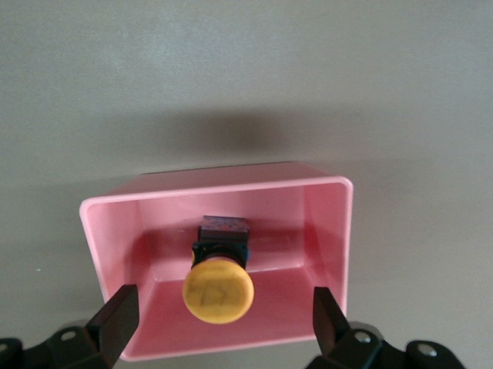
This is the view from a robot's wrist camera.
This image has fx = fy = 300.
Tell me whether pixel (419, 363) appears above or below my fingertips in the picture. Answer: In the picture, pixel (419, 363) is below the fingertips.
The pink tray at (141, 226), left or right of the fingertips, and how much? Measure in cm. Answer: Best guess: 7.0cm to the left.
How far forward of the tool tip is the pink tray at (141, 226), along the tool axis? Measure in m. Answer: Roughly 0.066m ahead of the tips.
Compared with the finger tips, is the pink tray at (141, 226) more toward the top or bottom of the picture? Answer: The pink tray at (141, 226) is nearer the top of the picture than the finger tips.
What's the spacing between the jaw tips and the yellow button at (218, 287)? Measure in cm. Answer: The yellow button at (218, 287) is 0.8cm away.
